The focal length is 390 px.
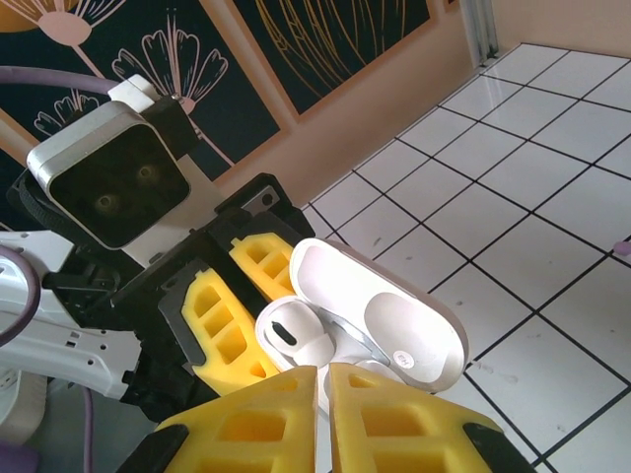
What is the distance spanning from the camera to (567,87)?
0.60m

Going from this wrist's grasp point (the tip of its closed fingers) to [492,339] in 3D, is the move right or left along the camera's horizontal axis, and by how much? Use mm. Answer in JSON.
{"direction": "right", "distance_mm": 187}

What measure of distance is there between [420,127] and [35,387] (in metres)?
0.82

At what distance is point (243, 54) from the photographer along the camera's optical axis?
2.028 feet

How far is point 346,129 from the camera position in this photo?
0.76 m

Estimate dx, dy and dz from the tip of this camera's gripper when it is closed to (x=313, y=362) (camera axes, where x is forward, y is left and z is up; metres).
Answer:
(0.016, 0.003, 0.000)

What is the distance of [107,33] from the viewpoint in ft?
1.74

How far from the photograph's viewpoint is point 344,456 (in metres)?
0.06

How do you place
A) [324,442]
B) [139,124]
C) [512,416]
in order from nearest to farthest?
1. [139,124]
2. [512,416]
3. [324,442]

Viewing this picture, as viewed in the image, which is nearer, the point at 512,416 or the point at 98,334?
the point at 512,416

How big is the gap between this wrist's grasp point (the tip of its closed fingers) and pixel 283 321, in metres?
0.02

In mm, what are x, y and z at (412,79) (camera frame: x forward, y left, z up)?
(765, -192, 318)

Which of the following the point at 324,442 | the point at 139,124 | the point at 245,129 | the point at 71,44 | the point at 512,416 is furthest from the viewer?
the point at 245,129

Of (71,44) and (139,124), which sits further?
(71,44)

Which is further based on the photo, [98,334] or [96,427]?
[96,427]

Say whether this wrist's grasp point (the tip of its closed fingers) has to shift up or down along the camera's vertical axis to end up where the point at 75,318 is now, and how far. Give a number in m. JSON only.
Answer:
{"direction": "down", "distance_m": 0.026}

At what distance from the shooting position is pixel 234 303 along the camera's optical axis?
0.15 metres

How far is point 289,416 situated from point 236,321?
0.08 meters

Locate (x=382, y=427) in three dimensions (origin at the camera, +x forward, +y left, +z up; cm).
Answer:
(7.1, -1.2, -3.4)

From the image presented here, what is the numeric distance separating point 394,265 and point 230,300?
16.31 inches

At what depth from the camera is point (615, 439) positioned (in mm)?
317

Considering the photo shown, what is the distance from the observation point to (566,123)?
1.811 ft

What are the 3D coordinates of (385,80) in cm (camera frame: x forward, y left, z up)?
(74.3, -13.4, 30.7)

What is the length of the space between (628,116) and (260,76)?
1.753 ft

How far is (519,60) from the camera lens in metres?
0.69

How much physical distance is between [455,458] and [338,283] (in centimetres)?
6.2

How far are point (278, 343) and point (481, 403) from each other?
13.53 inches
